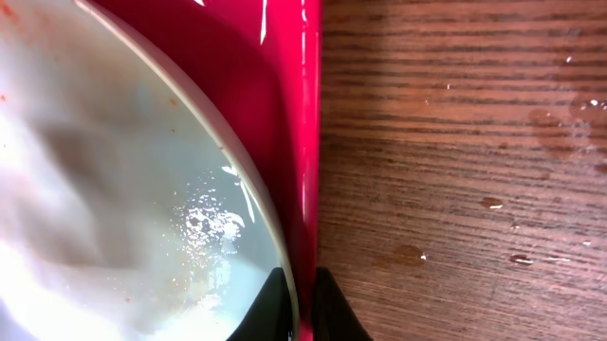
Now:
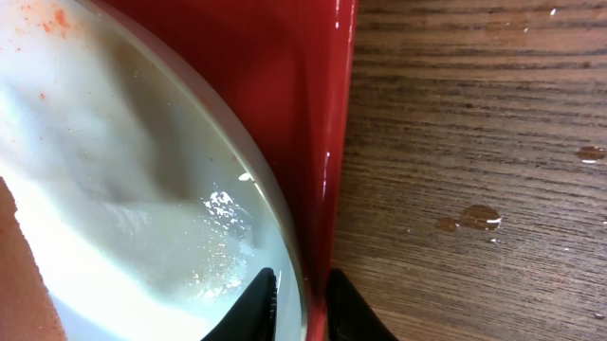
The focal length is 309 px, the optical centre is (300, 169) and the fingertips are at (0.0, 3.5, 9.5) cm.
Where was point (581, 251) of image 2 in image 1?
[495, 285]
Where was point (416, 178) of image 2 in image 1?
[352, 221]
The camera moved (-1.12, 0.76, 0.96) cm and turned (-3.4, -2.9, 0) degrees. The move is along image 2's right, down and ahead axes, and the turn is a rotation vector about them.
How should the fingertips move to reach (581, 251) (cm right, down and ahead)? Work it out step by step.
Match in image 1: (495, 285)
Lens distortion: small
Corrected for the turn = (495, 285) rotated by (3.4, 2.9, 0) degrees = (513, 268)
Disparity in x = 513 - 581 = -68 px
Pixels from centre = 513 - 300 = 213 px
Depth = (focal length * move right - pixels from centre * move ahead) / disparity = (309 * (-1.12) - 213 * 0.96) / (-68) = (-346.08 - 204.48) / (-68) = -550.56 / (-68) = 8.1 cm
Right of the camera: about 7.5 cm
Down from the camera: about 2.2 cm
From the fingertips = (right, down, depth) - fingertips = (7.5, 2.2, 8.1) - (0.0, 3.5, 9.5) = (7.5, -1.3, -1.4) cm
Is that point where the fingertips would close? no
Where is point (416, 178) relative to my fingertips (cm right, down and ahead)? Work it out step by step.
Match in image 1: (352, 221)
Lens distortion: small
Corrected for the turn = (352, 221) rotated by (3.4, 2.9, 0) degrees = (368, 203)
Disparity in x = 368 - 416 = -48 px
Pixels from centre = 368 - 300 = 68 px
Depth = (focal length * move right - pixels from centre * move ahead) / disparity = (309 * (-1.12) - 68 * 0.96) / (-48) = (-346.08 - 65.28) / (-48) = -411.36 / (-48) = 8.6 cm
Right of the camera = (x - centre x) * depth / focal length = (416 - 300) * 8.6 / 309 = 3.2 cm
Down from the camera = (y - centre y) * depth / focal length = (178 - 169) * 8.6 / 309 = 0.3 cm
From the fingertips = (right, down, depth) - fingertips = (3.2, 0.3, 8.6) - (0.0, 3.5, 9.5) = (3.2, -3.2, -0.9) cm
Is that point where the fingertips would close? no
